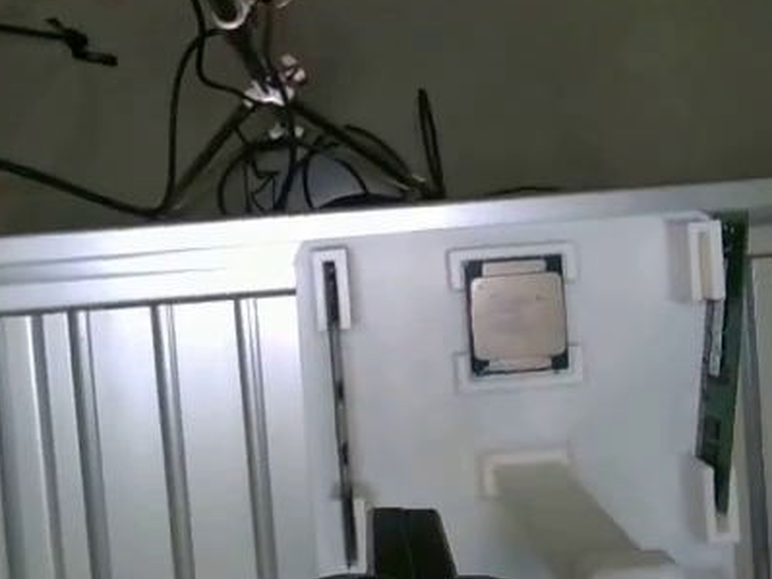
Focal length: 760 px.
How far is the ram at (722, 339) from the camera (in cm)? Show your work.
Real span ~ 11.5 cm
Edges: (712, 470), (733, 216)
Span in the image = sqrt((733 - 712)**2 + (470 - 216)**2) = 255 px
Depth = focal length * real span / span in the image = 760 * 11.5 / 255 = 34.3 cm
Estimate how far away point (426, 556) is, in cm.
12.8
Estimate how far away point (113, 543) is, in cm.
35.9
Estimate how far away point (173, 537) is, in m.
0.360
